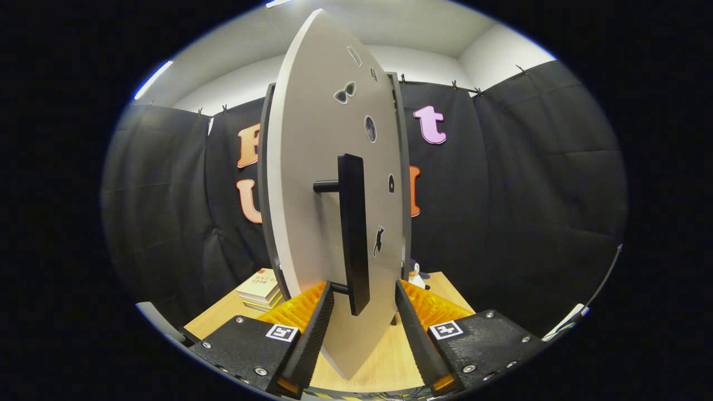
Question: Guess how far point <430, 250> is from the lens. In cm, please. Round it.
Answer: 109

Question: In this photo, does point <430, 178> lie less than 200 centimeters from the point the shot was taken from? Reply YES or NO.
Answer: YES

Question: Work out how far point <430, 178> is from point <446, 142>. In cm, please. Round it.
Answer: 30

Question: What's the depth of point <465, 202> in this frame (cm)? Round it.
Answer: 103

